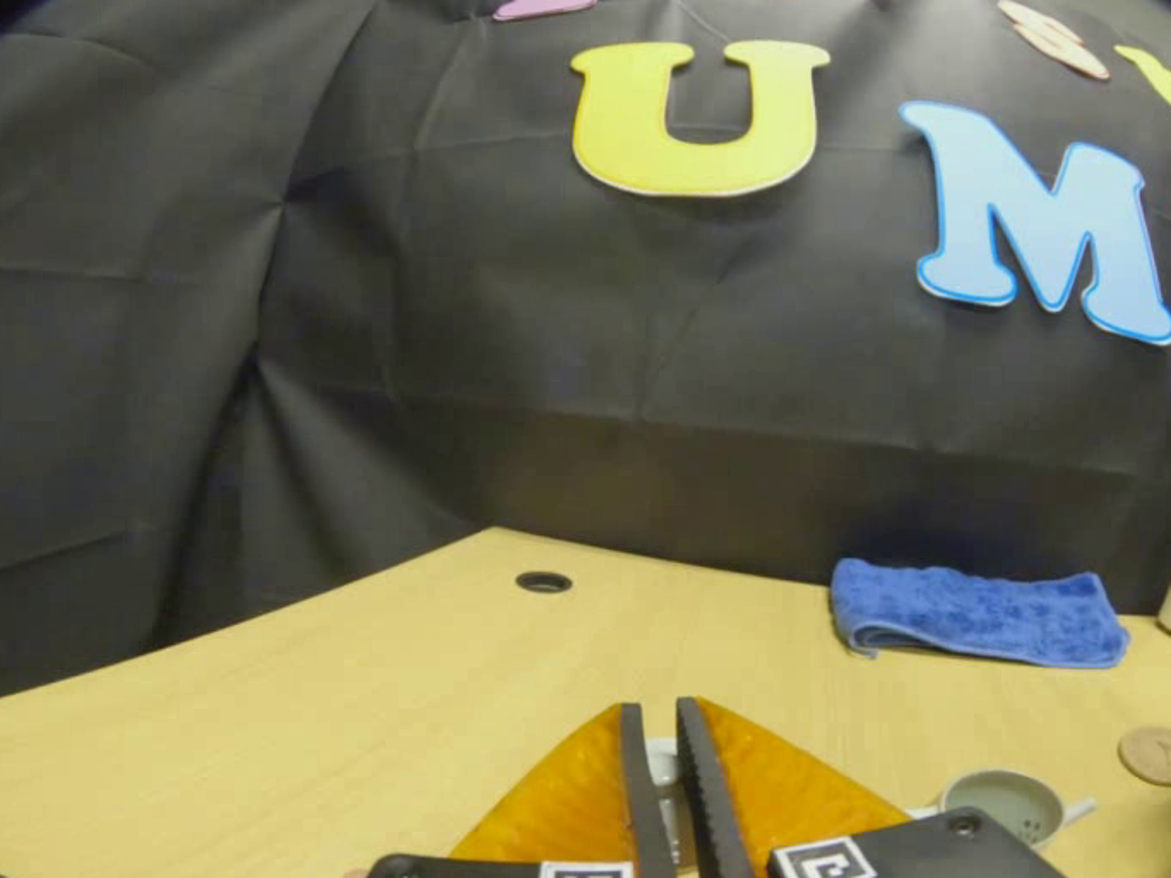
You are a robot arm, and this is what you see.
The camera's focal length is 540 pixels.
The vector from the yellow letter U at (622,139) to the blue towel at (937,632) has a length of 73.2 centimeters.
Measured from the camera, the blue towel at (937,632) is 40.4 centimeters away.
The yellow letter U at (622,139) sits 58.3 centimeters from the camera.
